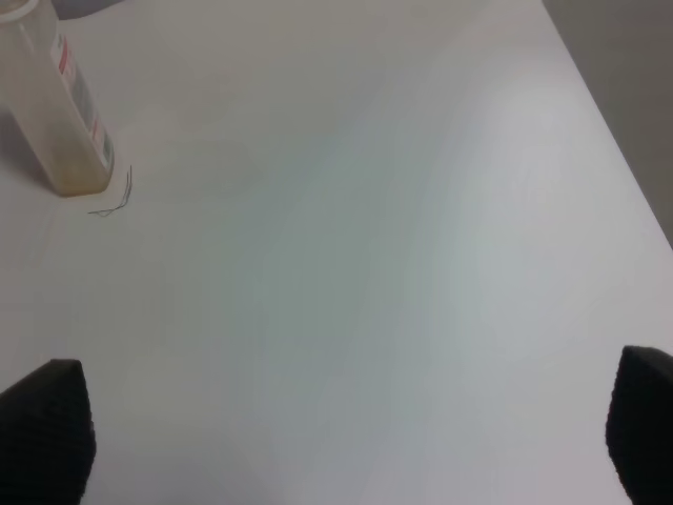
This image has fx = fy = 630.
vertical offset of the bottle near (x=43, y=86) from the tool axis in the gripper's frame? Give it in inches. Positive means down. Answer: -0.8
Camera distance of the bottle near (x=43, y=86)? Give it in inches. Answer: 15.6
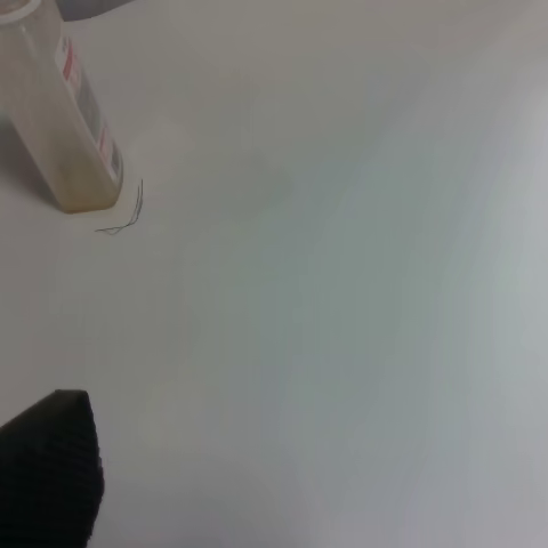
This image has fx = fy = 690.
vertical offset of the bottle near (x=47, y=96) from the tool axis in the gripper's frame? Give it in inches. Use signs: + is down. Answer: -0.7
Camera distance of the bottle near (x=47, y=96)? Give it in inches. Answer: 15.7
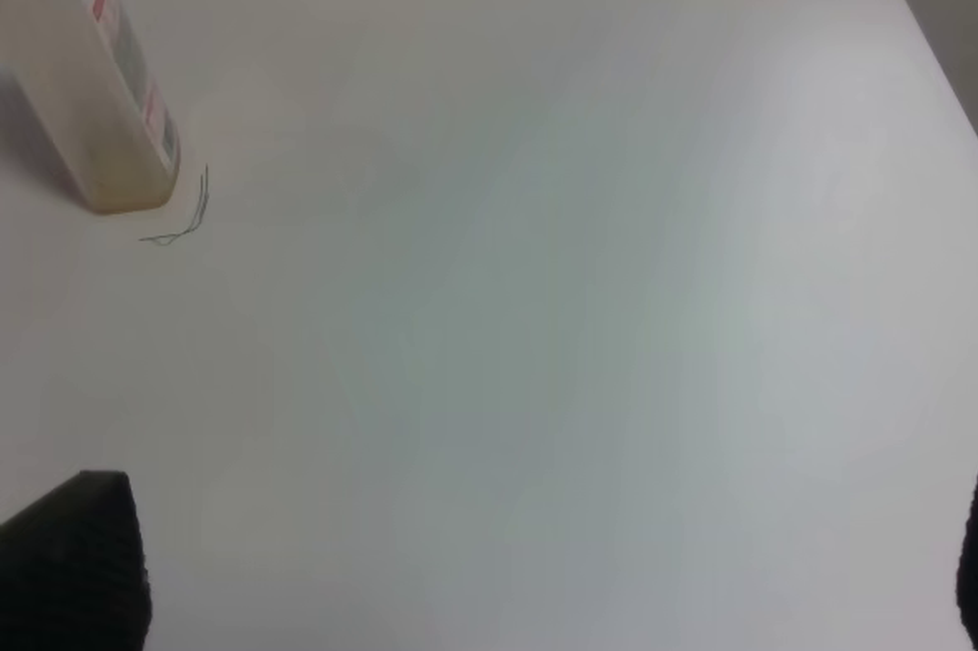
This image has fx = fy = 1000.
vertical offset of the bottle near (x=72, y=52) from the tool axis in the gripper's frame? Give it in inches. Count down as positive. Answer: -0.6
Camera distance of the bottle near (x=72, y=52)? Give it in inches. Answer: 15.8
